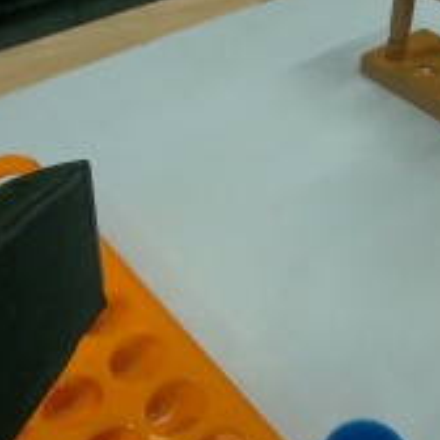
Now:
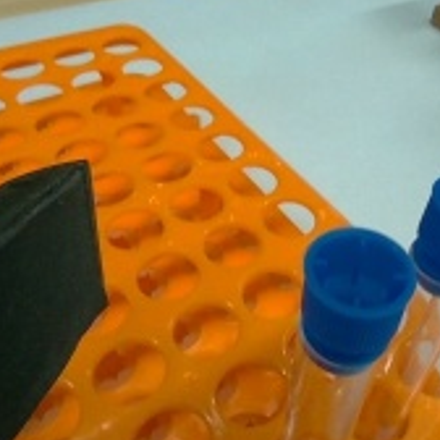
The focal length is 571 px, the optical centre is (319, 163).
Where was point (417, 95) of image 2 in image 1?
[347, 167]
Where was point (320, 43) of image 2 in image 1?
[244, 115]
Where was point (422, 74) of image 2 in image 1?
[352, 139]
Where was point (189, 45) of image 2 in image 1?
[103, 139]
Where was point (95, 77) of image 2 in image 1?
out of view
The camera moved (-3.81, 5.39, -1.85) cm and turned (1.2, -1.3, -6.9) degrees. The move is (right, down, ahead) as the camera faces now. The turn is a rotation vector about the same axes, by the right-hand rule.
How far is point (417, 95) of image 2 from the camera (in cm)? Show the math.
In image 1: (347, 167)
Lens distortion: small
Corrected for the turn = (347, 167) rotated by (-1.2, 1.3, 6.9) degrees = (359, 183)
Disparity in y = 183 - 95 = 88 px
Pixels from centre = 183 - 163 = 20 px
Depth = (focal length · move down - pixels from centre · move ahead) / disparity = (571 · 5.39 - 20 · (-1.85)) / 88 = (3077.69 - (-37)) / 88 = 3114.69 / 88 = 35.4 cm
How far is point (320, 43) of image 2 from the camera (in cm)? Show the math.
In image 1: (244, 115)
Lens distortion: small
Corrected for the turn = (244, 115) rotated by (-1.2, 1.3, 6.9) degrees = (263, 119)
Disparity in y = 119 - 43 = 76 px
Pixels from centre = 119 - 163 = -44 px
Depth = (focal length · move down - pixels from centre · move ahead) / disparity = (571 · 5.39 - (-44) · (-1.85)) / 76 = (3077.69 - 81.4) / 76 = 2996.29 / 76 = 39.4 cm
